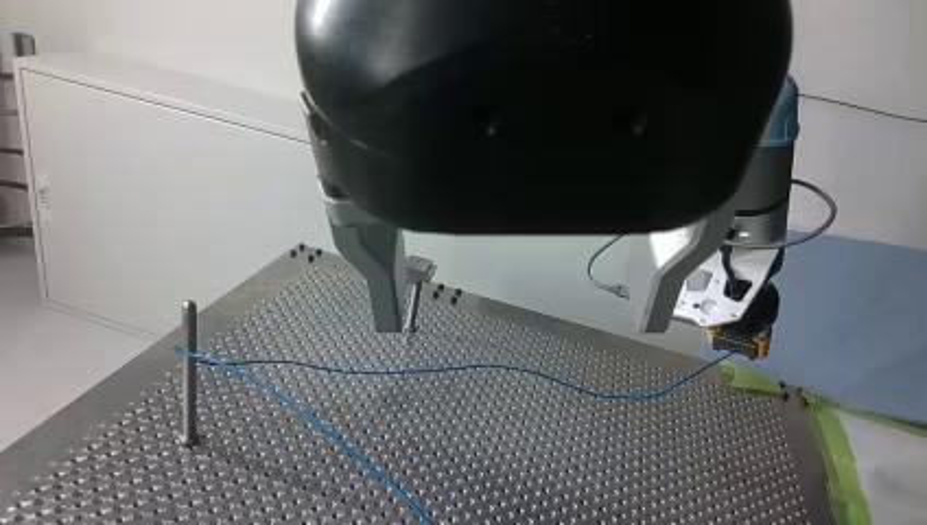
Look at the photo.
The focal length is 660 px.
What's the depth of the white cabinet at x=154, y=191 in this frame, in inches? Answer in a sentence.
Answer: The white cabinet at x=154, y=191 appears at a camera distance of 65.8 inches.
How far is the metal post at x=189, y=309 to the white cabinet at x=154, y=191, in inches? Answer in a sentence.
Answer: Between the metal post at x=189, y=309 and the white cabinet at x=154, y=191, the distance is 48.7 inches.
